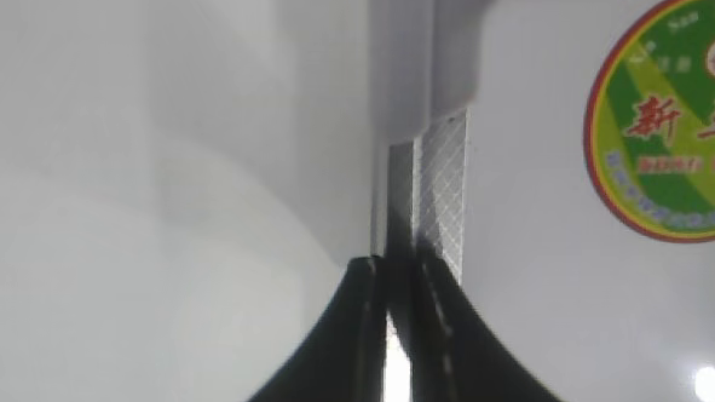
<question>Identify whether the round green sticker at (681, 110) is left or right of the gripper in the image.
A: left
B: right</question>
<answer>B</answer>
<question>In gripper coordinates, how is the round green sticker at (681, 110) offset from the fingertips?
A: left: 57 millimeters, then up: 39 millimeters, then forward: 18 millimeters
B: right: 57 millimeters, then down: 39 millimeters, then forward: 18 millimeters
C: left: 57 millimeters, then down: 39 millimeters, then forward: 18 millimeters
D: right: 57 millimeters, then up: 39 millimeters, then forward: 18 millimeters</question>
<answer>D</answer>
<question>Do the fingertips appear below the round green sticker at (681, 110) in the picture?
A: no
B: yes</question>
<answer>B</answer>
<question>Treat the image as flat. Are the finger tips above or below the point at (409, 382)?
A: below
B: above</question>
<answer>B</answer>
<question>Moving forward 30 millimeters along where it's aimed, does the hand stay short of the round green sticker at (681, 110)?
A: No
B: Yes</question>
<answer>A</answer>
